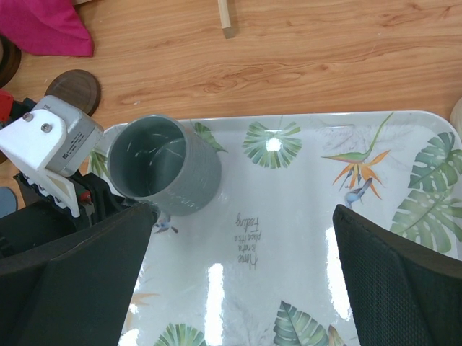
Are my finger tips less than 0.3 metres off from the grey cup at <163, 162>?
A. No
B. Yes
B
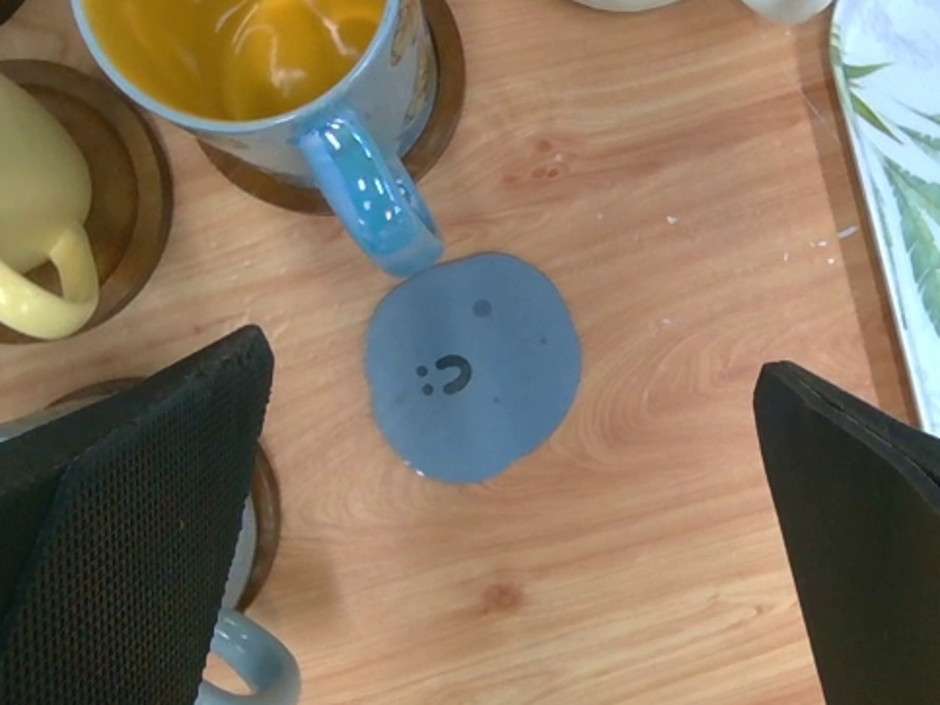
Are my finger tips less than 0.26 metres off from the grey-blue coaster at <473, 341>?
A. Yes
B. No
A
